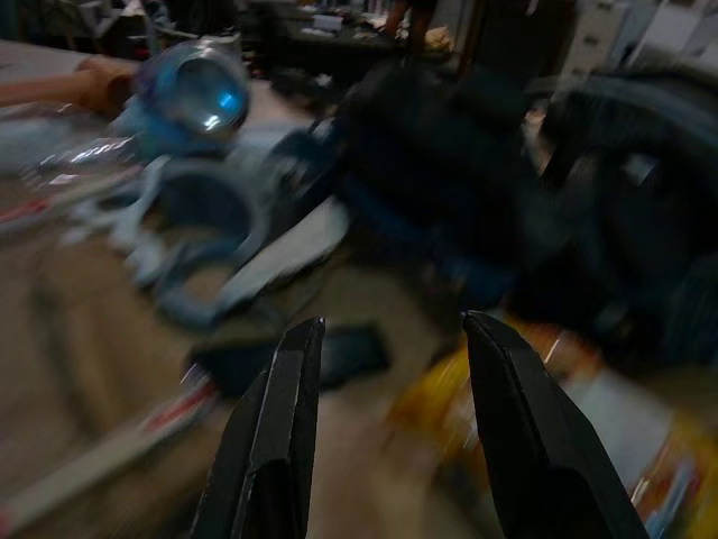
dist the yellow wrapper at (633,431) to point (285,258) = 15.4 centimetres
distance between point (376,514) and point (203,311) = 10.9 centimetres
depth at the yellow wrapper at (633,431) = 13.8 centimetres
